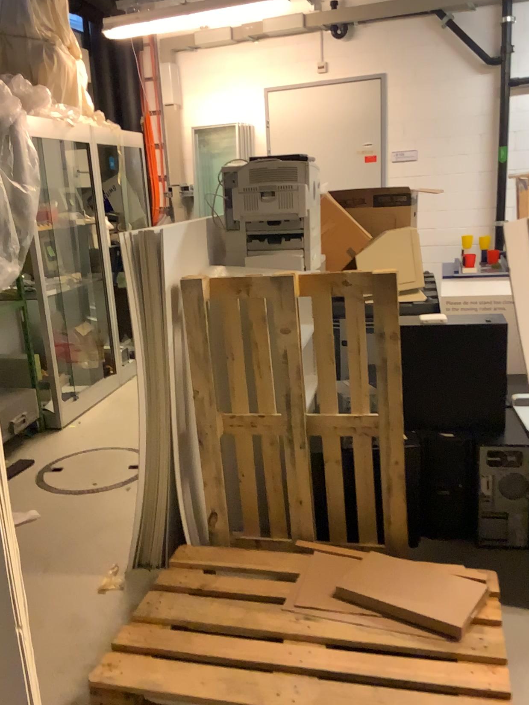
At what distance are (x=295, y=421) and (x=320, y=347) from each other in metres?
0.35

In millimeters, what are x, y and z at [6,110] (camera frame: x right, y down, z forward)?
(-1494, -1403, 3924)

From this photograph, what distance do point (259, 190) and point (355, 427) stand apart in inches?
43.4

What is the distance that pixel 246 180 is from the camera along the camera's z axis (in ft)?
9.69

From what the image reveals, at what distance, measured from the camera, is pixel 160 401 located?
2.70m

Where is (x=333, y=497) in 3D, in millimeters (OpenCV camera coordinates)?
(277, 587, 2739)

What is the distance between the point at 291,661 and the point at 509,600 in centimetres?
94

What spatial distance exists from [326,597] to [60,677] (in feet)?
3.00

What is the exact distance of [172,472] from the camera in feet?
9.14

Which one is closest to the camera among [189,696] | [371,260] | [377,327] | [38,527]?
[189,696]

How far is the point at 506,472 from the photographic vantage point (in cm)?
276

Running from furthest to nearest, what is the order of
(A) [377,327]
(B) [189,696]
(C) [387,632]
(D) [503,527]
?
1. (D) [503,527]
2. (A) [377,327]
3. (C) [387,632]
4. (B) [189,696]

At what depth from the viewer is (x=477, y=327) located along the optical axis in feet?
9.14

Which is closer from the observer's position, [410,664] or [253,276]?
[410,664]

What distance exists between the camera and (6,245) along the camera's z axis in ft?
13.2

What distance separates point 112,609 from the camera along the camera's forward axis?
252 centimetres

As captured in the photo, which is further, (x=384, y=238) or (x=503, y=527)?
(x=384, y=238)

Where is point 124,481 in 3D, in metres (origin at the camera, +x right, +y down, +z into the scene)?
(-0.75, 0.70, 3.63)

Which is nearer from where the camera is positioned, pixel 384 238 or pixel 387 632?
pixel 387 632

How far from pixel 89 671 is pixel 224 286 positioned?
143 cm

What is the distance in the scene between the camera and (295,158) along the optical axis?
3043mm

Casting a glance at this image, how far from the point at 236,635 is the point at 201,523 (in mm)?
696

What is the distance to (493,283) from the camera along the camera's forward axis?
397 cm
